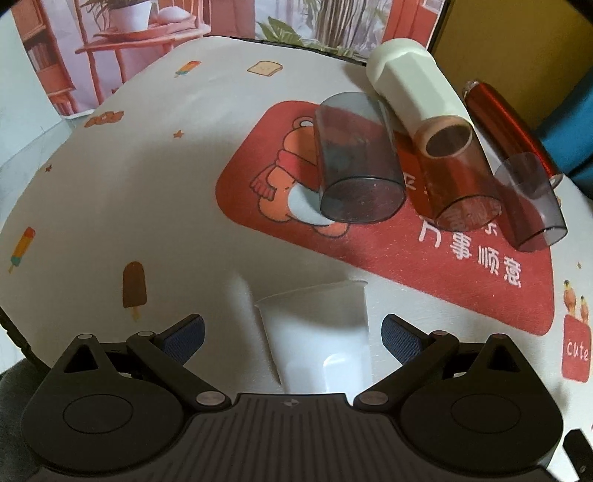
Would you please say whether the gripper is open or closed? It is open.
Camera-wise, the red mat near (x=426, y=259) or the grey tumbler near (x=353, y=167), which is closer? The grey tumbler.
What distance is the translucent white plastic cup near (x=318, y=333) from the camera at, in centimeters? Close to 13.0cm.
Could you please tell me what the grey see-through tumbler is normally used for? Holding drinks.
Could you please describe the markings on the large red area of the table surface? It has a cartoon character and white Chinese writing on it.
From this vantage point, how far off is the amber tumbler near (x=457, y=175), in centimeters? Approximately 18.7cm.
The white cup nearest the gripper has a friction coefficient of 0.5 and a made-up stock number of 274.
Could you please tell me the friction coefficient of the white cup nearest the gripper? The friction coefficient of the white cup nearest the gripper is 0.5.
Point (x=149, y=311) is it farther from camera than the printed tablecloth near (x=155, y=192)? Write 1 for yes and 0 for no. 0
